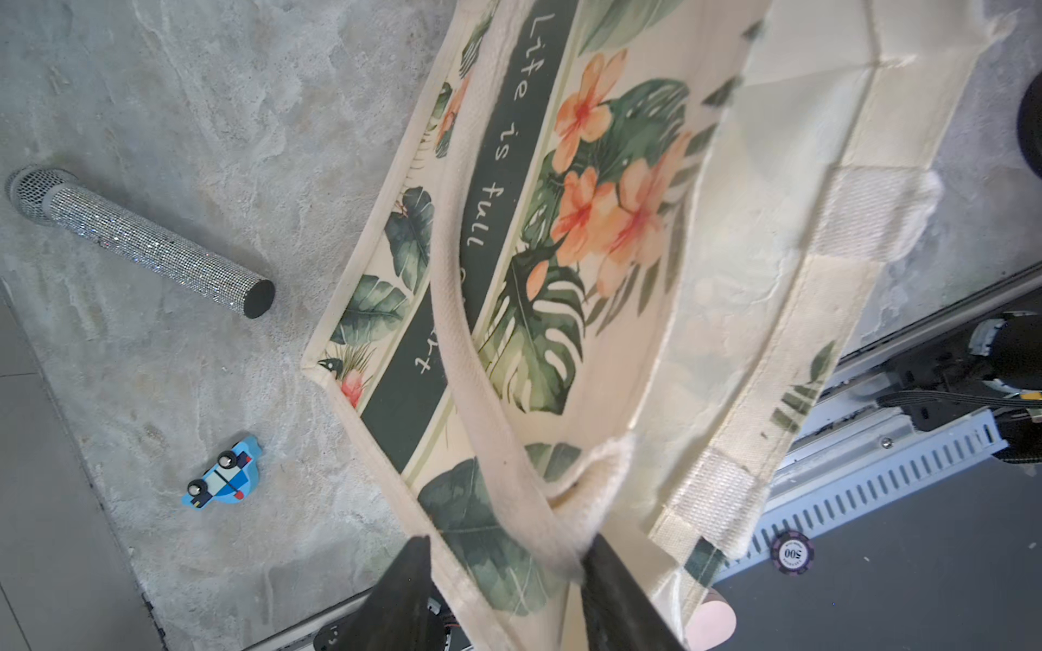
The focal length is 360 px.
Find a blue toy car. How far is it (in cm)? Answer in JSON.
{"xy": [229, 480], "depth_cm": 34.1}
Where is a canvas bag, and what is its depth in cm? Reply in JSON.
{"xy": [370, 356], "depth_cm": 24.6}
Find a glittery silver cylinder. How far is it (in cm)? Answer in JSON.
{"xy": [171, 254], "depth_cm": 31.5}
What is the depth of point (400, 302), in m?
0.241
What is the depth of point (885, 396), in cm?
34.9
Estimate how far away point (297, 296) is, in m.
0.353
